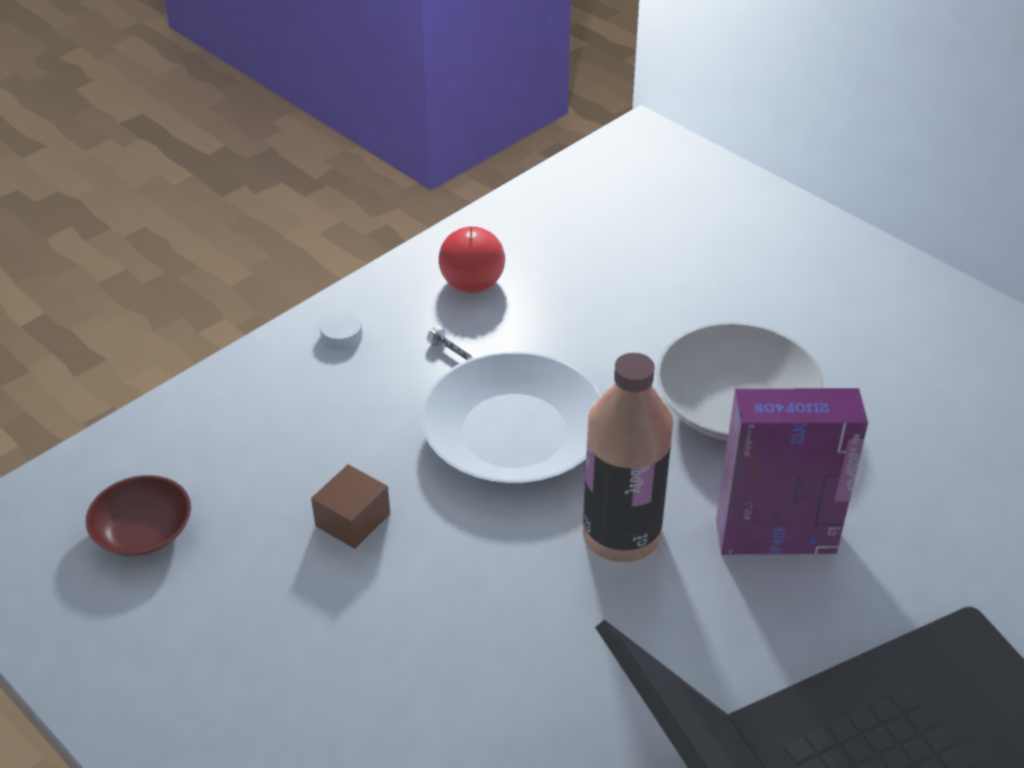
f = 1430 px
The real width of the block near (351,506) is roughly 61 millimeters.
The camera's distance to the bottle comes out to 1092 millimeters.
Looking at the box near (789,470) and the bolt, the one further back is the bolt.
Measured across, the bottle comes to 64 millimeters.
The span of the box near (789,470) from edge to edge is 102 millimeters.
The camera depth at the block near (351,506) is 1170 millimeters.
